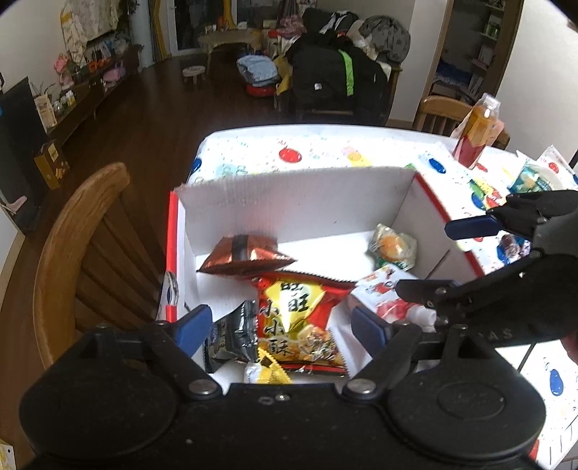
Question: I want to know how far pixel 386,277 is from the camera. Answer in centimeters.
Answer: Looks like 28.3 centimeters.

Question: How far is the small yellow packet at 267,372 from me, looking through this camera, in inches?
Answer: Depth: 8.8 inches.

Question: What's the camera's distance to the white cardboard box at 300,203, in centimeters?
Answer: The white cardboard box at 300,203 sits about 29.9 centimeters away.

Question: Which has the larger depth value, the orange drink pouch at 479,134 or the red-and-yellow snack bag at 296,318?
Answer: The orange drink pouch, by depth.

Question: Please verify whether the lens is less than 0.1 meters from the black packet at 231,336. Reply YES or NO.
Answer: NO

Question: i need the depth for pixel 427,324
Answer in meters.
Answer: Roughly 0.211 meters.

